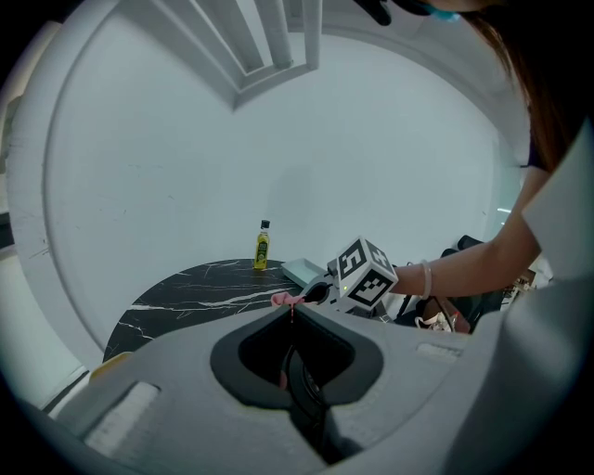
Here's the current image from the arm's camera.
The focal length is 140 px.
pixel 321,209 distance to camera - 33.8 inches.
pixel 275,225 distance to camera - 36.0 inches.
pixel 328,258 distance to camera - 36.3 inches.
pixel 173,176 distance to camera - 20.6 inches.
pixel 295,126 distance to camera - 30.0 inches.
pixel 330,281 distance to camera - 10.0 inches.
